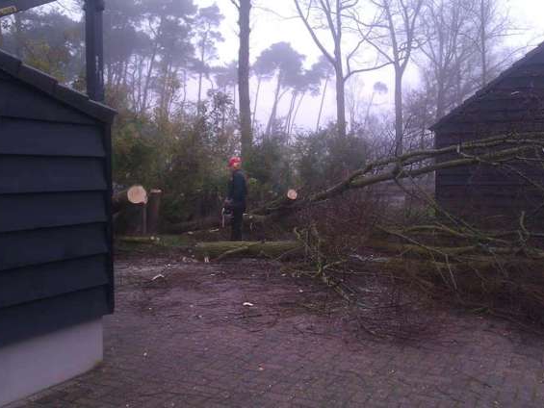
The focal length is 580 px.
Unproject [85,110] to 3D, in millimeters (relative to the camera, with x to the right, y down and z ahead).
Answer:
(-1507, -757, 4726)

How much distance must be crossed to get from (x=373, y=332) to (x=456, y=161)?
12.4 feet

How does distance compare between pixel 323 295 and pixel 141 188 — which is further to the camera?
pixel 141 188

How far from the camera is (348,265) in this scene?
801 cm

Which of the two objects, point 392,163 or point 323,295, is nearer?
point 323,295

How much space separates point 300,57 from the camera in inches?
2226

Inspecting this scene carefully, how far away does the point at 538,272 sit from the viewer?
6685 millimetres

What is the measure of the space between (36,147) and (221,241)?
7257 mm

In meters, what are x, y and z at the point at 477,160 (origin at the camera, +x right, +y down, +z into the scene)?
(2.88, -0.62, 8.18)

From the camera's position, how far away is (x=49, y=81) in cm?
440

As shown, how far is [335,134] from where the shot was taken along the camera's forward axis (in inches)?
682

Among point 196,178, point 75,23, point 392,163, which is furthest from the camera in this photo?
point 75,23

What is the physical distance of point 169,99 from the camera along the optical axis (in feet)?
52.2

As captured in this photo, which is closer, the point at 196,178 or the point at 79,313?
the point at 79,313

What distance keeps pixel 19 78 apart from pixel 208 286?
4.51 m

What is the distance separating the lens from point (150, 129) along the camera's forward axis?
12370mm

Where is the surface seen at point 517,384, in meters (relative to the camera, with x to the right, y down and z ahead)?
(1.99, 1.47, 4.72)

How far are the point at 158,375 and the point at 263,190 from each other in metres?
9.09

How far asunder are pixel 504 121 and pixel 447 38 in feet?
90.3

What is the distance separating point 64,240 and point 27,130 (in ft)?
2.90

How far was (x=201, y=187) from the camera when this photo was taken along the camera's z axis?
13.1 metres

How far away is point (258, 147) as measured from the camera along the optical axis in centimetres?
1565

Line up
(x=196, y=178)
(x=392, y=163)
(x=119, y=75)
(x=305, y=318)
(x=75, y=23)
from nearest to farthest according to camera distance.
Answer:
1. (x=305, y=318)
2. (x=392, y=163)
3. (x=196, y=178)
4. (x=75, y=23)
5. (x=119, y=75)
